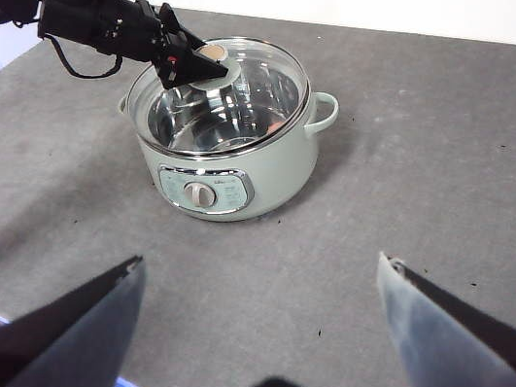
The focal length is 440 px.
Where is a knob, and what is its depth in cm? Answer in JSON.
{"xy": [198, 193], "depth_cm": 52.9}
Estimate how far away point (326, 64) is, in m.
0.843
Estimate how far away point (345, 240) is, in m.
0.566
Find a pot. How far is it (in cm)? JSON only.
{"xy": [239, 118], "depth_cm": 68.4}
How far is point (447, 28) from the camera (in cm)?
85.6
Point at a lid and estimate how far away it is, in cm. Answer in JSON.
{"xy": [216, 116], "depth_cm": 67.9}
